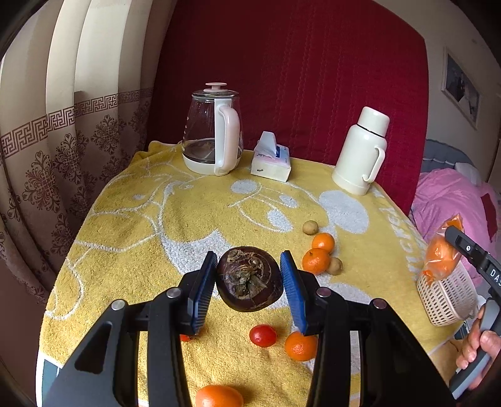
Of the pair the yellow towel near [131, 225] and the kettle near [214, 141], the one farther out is the kettle.
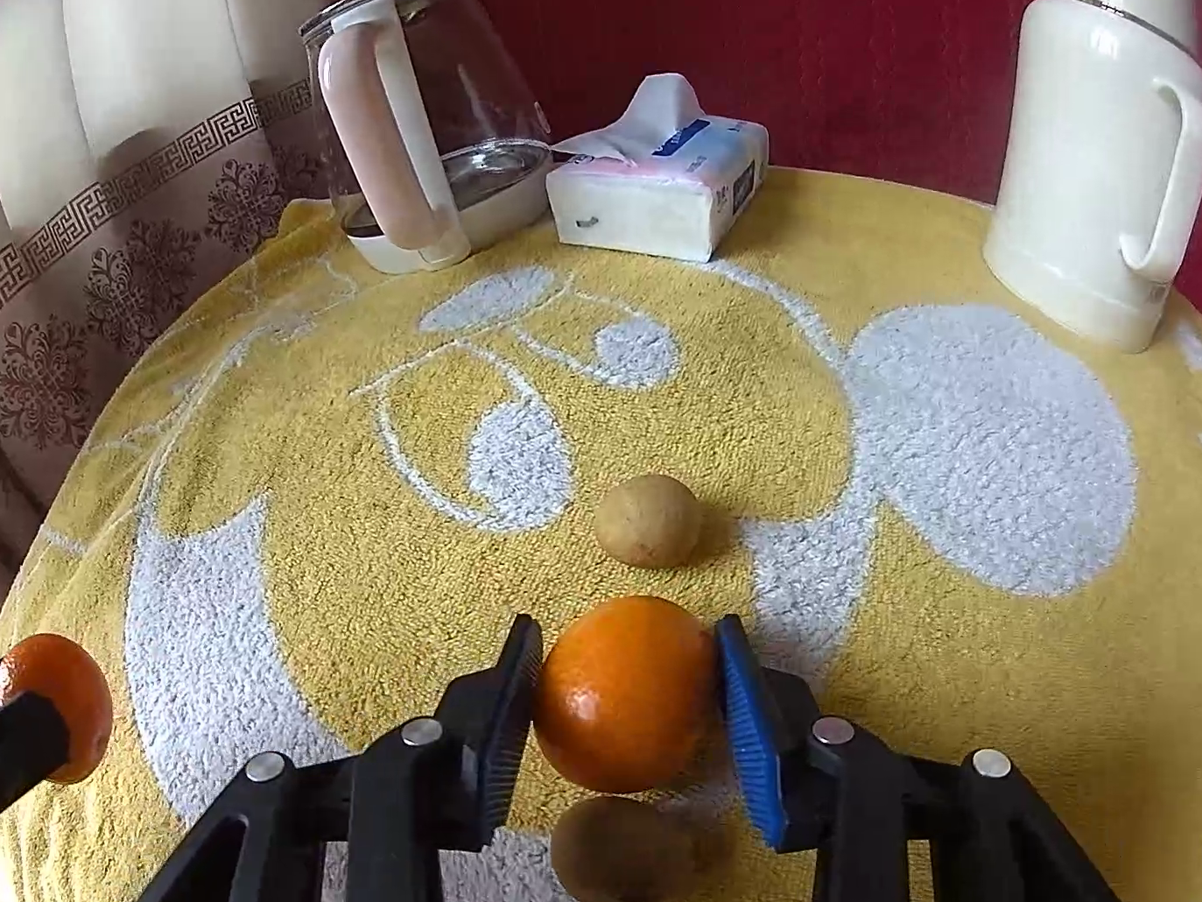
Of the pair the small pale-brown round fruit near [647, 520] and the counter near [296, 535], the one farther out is the counter.
